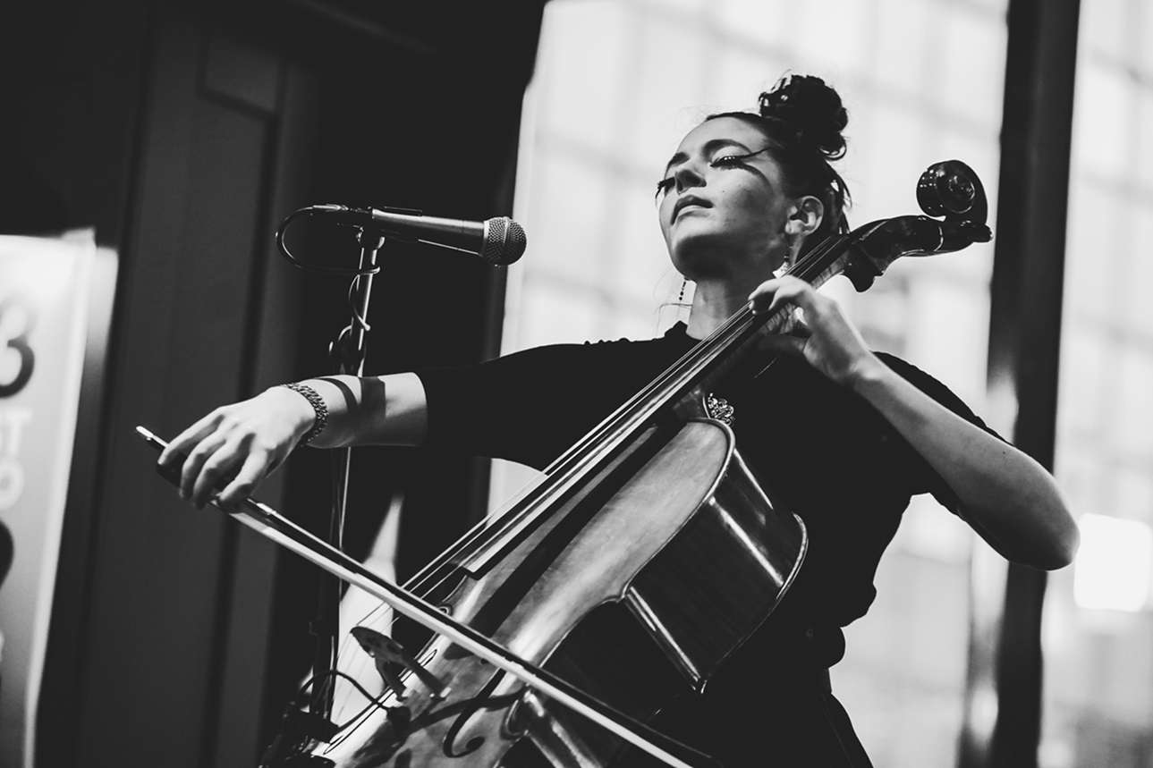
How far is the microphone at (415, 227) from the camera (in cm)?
363.1
